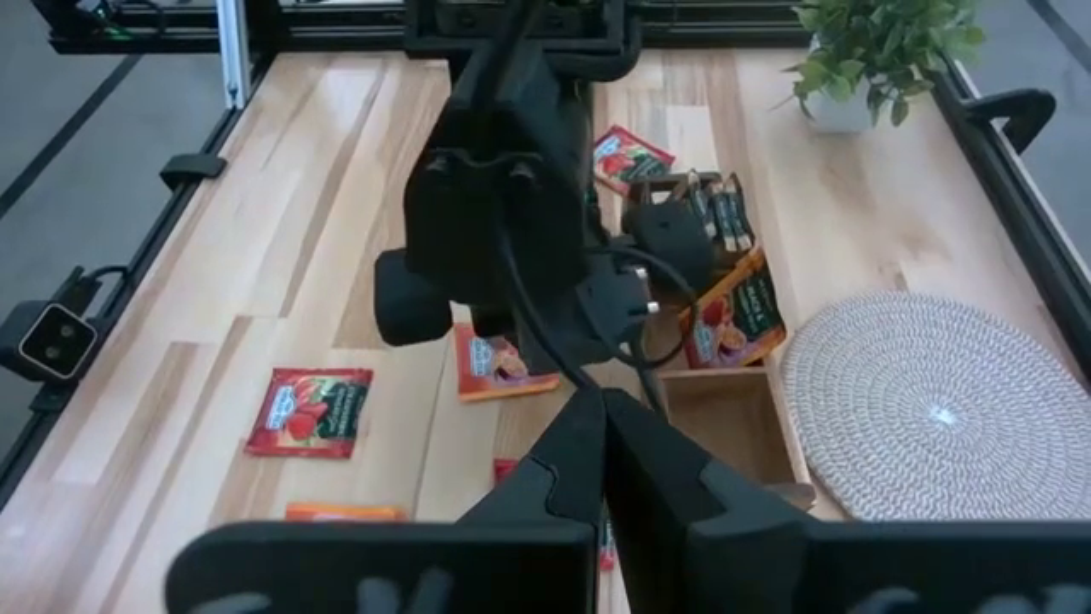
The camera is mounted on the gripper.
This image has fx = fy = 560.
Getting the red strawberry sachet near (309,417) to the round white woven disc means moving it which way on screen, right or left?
Right.
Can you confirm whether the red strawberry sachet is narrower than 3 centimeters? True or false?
False.
